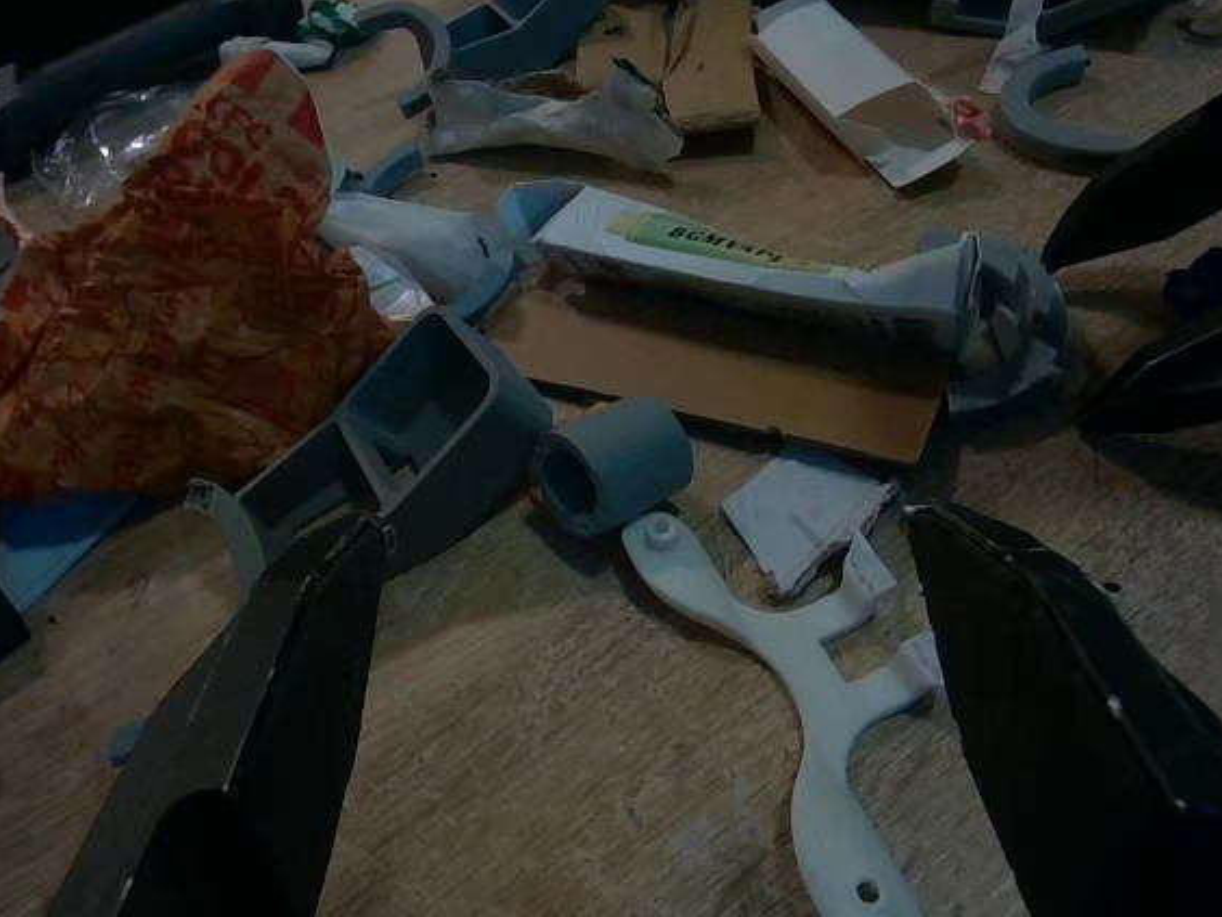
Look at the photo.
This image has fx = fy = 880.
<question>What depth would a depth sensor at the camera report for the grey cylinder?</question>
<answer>~211mm</answer>
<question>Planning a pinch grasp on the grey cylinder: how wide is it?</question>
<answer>~29mm</answer>
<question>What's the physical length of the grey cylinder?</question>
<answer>~41mm</answer>
